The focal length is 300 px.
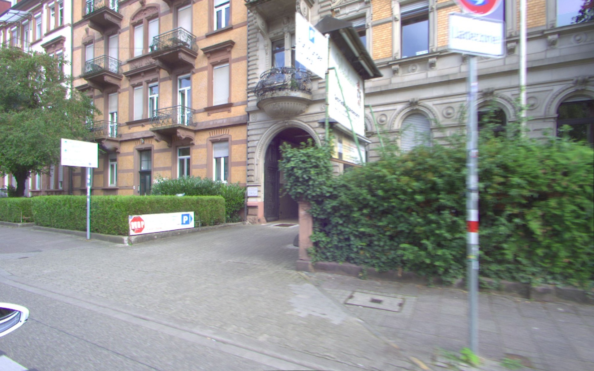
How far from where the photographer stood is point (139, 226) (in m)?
9.13

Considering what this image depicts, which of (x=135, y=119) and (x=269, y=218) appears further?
(x=135, y=119)

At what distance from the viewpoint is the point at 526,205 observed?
176 inches

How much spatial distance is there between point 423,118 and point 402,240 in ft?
23.3

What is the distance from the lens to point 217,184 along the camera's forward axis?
46.5ft

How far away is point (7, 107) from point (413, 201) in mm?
20105

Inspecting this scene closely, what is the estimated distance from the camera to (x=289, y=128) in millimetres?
13176

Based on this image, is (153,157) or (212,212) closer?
(212,212)

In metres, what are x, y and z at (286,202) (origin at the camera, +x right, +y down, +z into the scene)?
(-0.56, 0.61, 16.38)

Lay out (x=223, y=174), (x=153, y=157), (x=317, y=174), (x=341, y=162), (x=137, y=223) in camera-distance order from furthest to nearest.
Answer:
(x=153, y=157) → (x=223, y=174) → (x=137, y=223) → (x=341, y=162) → (x=317, y=174)

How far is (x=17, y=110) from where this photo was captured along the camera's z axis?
15.5m

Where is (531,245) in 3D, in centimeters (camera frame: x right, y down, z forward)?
(322, 72, 418)

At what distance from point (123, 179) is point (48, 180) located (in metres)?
8.73

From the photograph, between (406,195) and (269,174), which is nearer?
(406,195)

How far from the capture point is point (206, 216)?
11.5 metres

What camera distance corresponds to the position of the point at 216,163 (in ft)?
49.8

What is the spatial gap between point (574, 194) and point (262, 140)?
36.2ft

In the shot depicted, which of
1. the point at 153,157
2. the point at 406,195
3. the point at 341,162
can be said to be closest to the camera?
the point at 406,195

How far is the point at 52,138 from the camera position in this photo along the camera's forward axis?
14.2m

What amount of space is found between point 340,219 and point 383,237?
79 cm

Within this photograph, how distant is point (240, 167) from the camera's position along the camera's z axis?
14.1 metres

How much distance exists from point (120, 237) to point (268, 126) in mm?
7077

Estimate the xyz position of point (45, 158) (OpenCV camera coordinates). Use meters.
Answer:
(-12.02, -1.50, 14.52)
